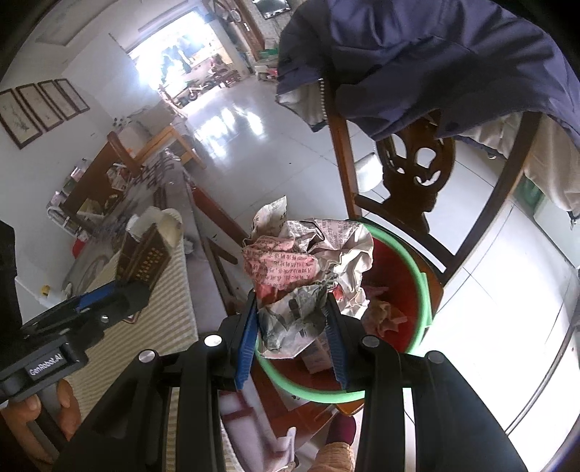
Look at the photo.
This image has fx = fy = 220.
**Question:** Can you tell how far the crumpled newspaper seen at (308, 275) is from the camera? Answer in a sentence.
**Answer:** From where the picture was taken, the crumpled newspaper seen at (308, 275) is about 4.1 inches away.

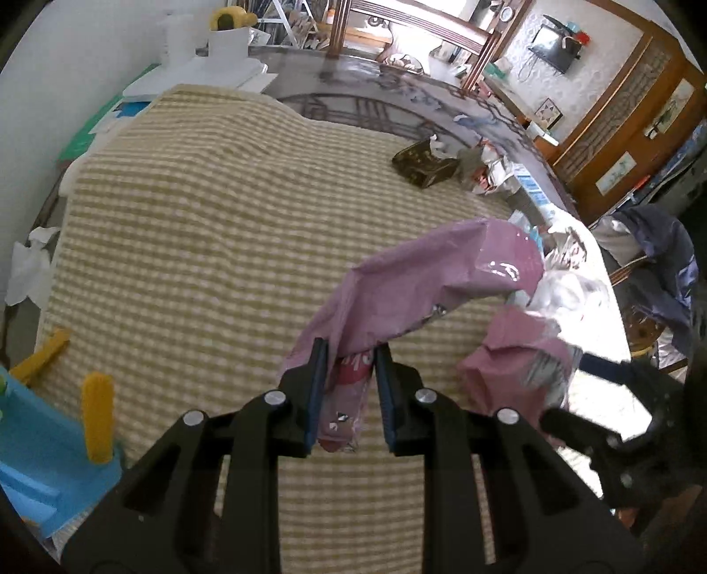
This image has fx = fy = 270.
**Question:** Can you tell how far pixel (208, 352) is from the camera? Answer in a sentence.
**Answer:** From where the picture was taken, pixel (208, 352) is about 6.3 inches away.

